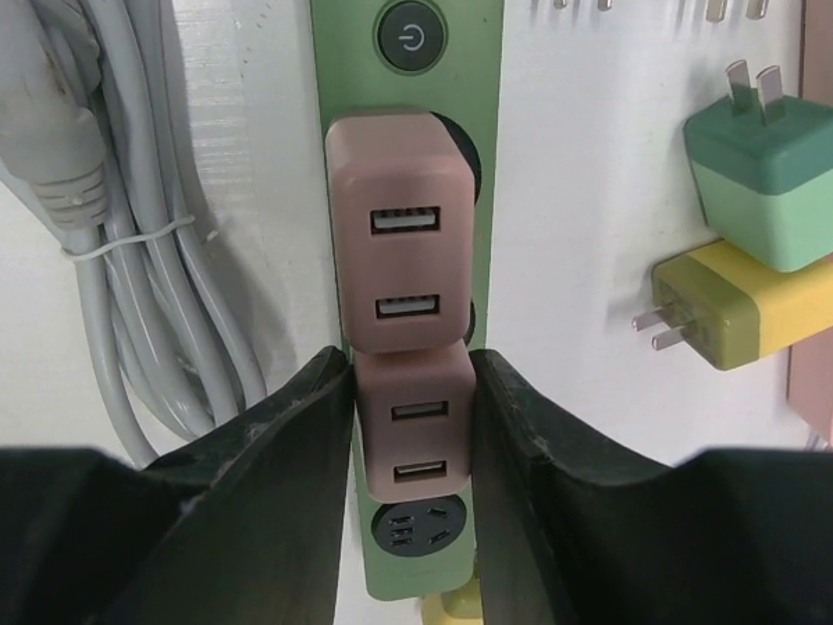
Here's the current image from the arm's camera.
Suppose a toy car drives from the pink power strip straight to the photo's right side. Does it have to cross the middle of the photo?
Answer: No.
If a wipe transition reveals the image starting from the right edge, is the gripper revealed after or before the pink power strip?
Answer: After.
